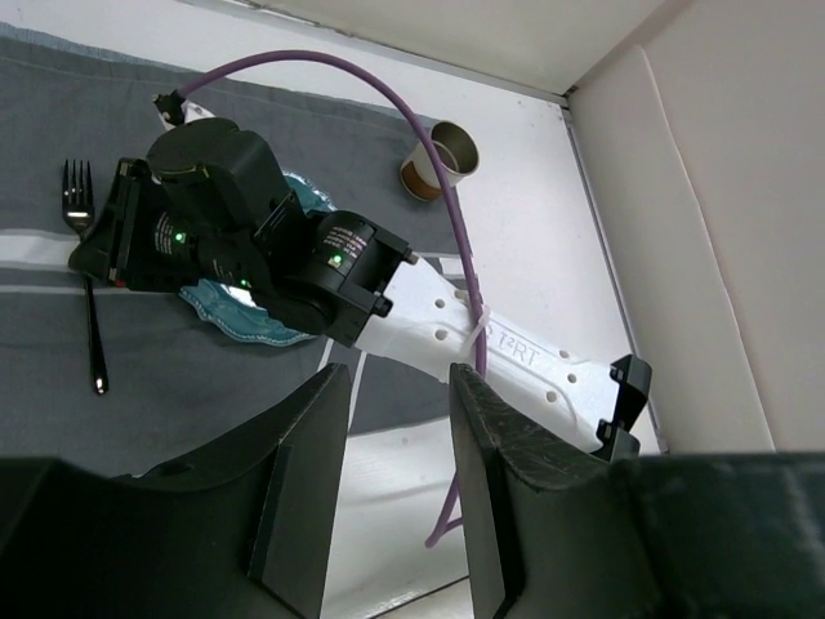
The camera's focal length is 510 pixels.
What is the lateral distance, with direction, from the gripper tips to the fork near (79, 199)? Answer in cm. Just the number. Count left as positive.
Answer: 29.8
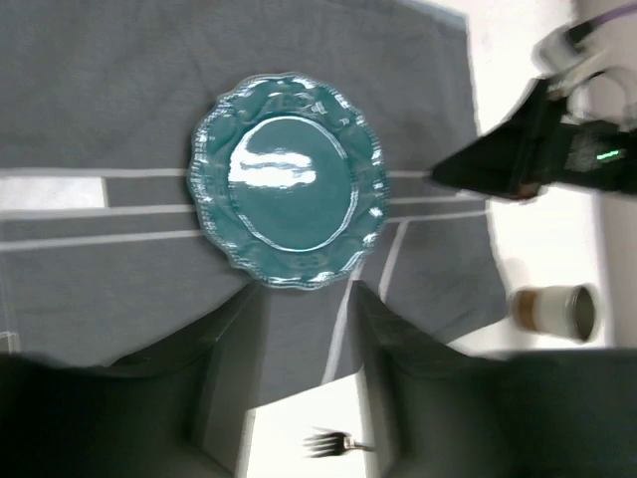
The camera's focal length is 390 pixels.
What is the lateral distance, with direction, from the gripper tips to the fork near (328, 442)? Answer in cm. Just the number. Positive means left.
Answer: -1.4
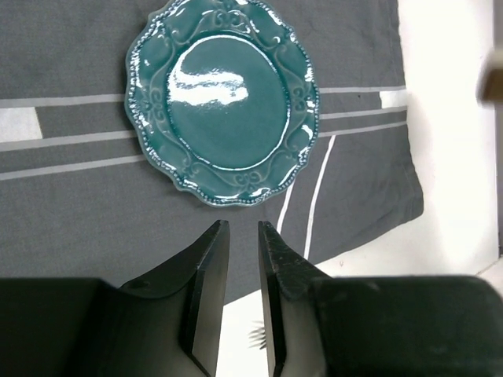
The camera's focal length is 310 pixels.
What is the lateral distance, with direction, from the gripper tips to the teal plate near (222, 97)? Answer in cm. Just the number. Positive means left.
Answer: 2.4
